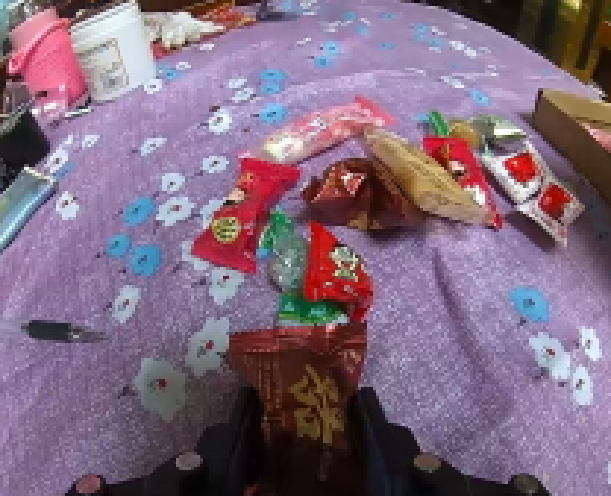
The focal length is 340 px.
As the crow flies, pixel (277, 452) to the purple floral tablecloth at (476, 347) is 94 millimeters.
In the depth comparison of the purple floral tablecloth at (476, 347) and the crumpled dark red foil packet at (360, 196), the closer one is the purple floral tablecloth.
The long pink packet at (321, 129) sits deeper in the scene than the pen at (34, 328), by 61 millimeters.
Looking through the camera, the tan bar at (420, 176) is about 148 millimeters away.
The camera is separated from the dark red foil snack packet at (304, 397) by 94 millimeters.
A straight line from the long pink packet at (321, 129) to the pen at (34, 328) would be 200 millimeters long.
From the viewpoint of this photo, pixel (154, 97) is 289 millimeters away.
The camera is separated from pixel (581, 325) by 132 millimeters.
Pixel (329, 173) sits 158 millimeters from the camera.
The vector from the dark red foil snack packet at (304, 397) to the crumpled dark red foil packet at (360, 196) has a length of 98 millimeters.
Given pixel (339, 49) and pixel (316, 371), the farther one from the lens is pixel (339, 49).
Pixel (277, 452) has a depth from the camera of 86 millimeters.
